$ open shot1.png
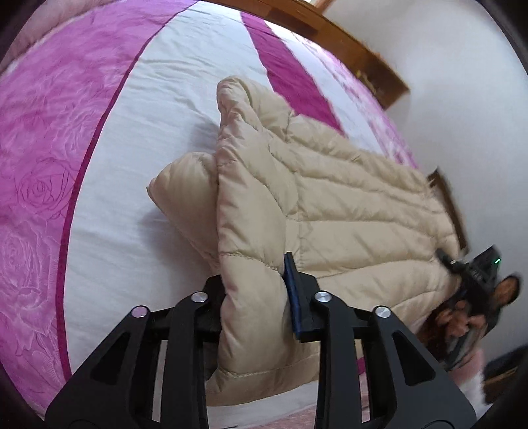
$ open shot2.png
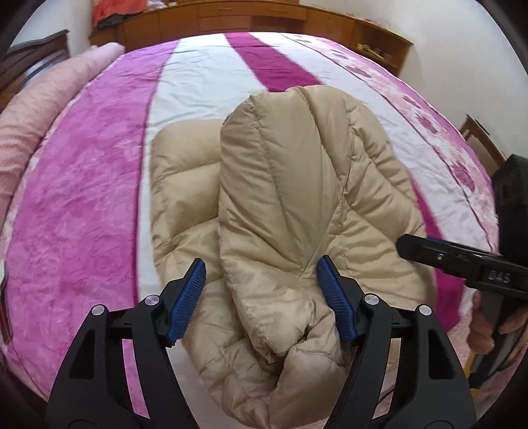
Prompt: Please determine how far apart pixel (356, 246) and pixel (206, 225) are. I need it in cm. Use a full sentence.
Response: The actual distance between pixel (356, 246) and pixel (206, 225) is close to 10.4 cm.

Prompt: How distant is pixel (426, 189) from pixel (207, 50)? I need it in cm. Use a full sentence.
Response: Pixel (426, 189) lies at a distance from pixel (207, 50) of about 93.2 cm.

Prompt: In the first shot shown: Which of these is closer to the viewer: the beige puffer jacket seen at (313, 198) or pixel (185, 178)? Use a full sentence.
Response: Comparing how far the beige puffer jacket seen at (313, 198) and pixel (185, 178) are from the camera, the nearer is pixel (185, 178).

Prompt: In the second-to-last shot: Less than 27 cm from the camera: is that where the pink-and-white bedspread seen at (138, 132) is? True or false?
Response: True.

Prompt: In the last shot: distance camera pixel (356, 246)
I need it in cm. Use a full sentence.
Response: From where the picture was taken, pixel (356, 246) is about 12.7 cm away.

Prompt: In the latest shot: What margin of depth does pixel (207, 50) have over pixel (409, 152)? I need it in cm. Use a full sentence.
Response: The camera's distance to pixel (207, 50) is greater than its distance to pixel (409, 152) by 30.3 cm.

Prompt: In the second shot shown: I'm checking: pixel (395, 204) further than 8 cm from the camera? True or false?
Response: True.

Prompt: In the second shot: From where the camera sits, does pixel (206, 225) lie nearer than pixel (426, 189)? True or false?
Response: True.

